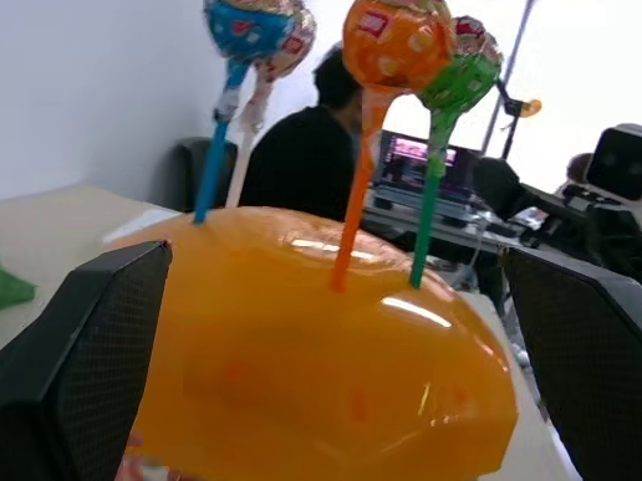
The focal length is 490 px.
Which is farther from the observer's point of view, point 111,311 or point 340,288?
point 340,288

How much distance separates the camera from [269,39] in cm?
15.1

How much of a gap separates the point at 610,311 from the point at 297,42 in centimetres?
12.1

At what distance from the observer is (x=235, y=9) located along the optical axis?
151mm

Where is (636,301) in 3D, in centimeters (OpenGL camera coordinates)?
(4.6, -0.9, -7.2)

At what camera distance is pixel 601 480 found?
0.238 ft

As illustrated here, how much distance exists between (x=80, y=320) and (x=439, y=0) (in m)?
0.130

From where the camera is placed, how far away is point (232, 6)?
151 millimetres

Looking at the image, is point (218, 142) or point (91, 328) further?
point (218, 142)

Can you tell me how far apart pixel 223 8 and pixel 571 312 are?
133 mm

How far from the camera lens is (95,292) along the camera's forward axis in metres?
0.069

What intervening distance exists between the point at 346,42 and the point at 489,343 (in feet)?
0.359

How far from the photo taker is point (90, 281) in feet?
0.232

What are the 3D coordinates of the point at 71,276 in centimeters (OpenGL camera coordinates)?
(-3.8, -0.5, -7.3)

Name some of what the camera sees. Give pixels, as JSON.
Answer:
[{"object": "seated person", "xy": [309, 158]}]

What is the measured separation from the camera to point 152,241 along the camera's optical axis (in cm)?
10.0

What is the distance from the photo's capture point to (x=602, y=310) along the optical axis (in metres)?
0.073

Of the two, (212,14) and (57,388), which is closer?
(57,388)
